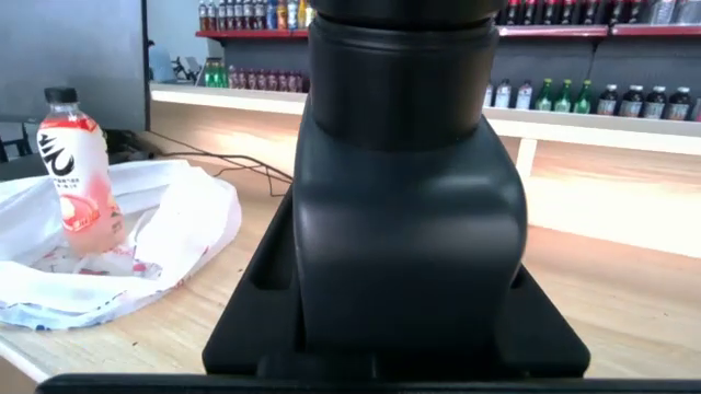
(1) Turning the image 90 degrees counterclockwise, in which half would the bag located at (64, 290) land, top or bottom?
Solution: Bottom.
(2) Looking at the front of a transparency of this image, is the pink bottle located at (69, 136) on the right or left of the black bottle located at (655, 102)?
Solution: Left.
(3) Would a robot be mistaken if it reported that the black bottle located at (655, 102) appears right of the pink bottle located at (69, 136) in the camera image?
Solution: No.
